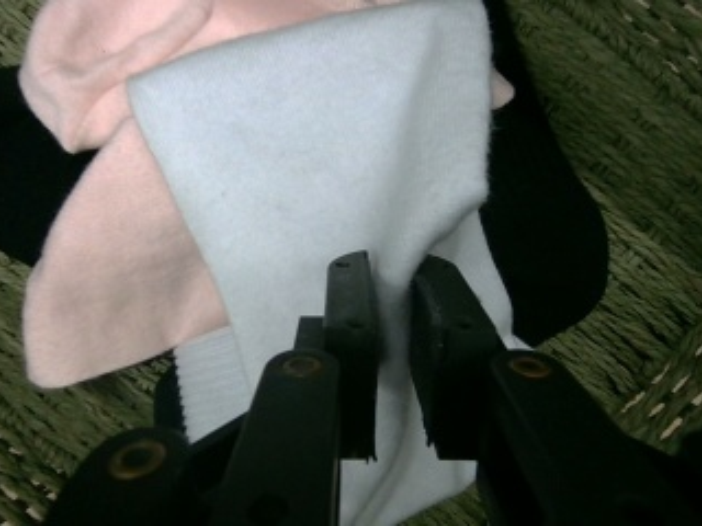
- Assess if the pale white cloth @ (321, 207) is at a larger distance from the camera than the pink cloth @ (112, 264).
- No
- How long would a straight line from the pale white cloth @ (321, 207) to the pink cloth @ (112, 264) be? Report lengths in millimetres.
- I get 73 millimetres.
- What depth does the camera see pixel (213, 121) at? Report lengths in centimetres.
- 11.2 centimetres.
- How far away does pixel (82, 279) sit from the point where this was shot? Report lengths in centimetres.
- About 14.4 centimetres from the camera.
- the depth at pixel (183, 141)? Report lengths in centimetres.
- That's 11.3 centimetres.
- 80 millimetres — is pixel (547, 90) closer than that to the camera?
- No
